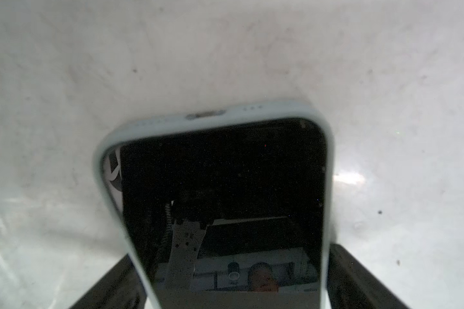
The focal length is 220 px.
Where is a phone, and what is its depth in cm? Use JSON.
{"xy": [264, 150], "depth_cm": 6.4}
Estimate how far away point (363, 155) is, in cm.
7.0
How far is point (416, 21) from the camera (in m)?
0.053
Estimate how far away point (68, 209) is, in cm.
7.9
